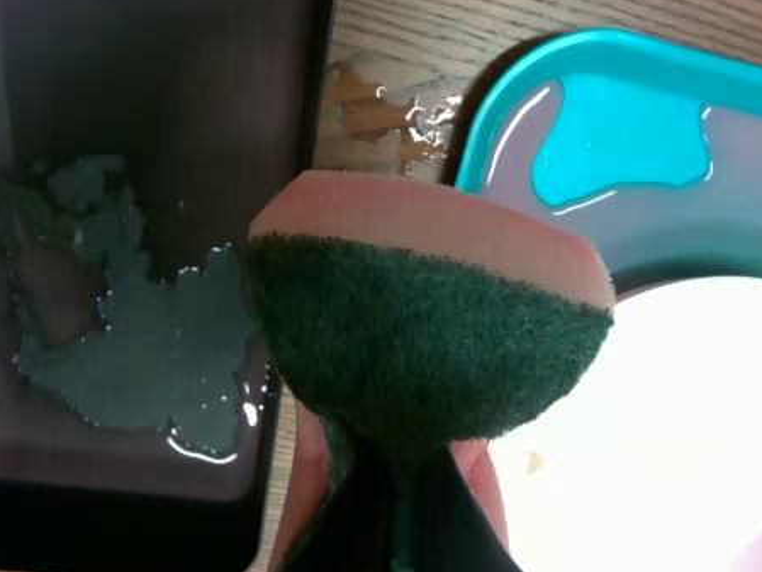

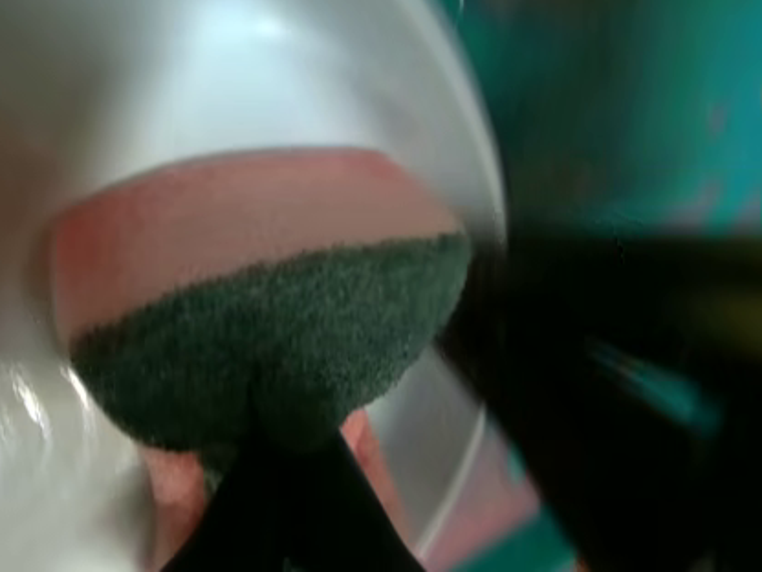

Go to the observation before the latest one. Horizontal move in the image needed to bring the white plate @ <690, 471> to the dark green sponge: left.
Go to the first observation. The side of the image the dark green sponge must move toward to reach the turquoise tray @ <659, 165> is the right.
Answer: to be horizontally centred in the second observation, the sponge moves right.
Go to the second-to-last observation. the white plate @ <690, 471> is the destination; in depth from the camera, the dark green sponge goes farther
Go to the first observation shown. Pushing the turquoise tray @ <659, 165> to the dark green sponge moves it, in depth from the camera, closer
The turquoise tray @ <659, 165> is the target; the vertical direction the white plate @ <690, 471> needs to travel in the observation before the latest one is up.
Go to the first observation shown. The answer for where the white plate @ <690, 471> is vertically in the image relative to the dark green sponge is down.
